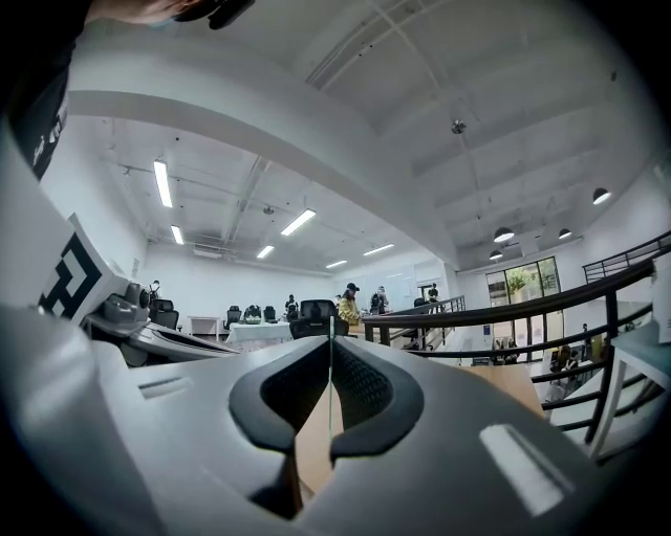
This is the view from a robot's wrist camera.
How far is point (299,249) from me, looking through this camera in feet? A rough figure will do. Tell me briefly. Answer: Maybe 21 feet.
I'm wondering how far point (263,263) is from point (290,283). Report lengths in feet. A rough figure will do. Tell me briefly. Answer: Around 5 feet.
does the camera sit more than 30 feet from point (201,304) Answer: no
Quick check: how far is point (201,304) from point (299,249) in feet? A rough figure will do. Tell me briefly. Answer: ~14 feet
